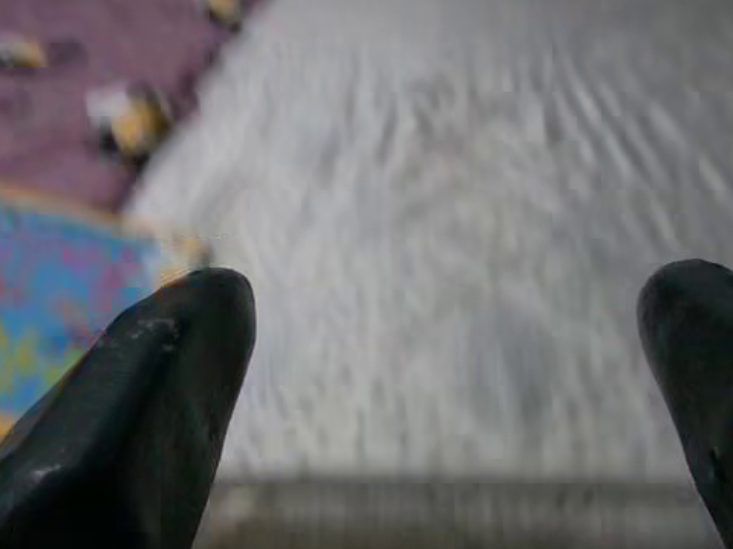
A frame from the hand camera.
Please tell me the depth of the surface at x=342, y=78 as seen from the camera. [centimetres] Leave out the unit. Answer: 73.1
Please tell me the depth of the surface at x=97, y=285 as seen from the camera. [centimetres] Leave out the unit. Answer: 40.2
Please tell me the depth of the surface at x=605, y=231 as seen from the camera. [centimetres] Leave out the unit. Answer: 44.8
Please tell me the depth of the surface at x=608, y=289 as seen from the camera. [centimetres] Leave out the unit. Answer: 39.3
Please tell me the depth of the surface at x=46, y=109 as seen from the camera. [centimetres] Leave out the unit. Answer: 62.2
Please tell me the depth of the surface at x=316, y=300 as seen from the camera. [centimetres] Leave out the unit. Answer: 40.6
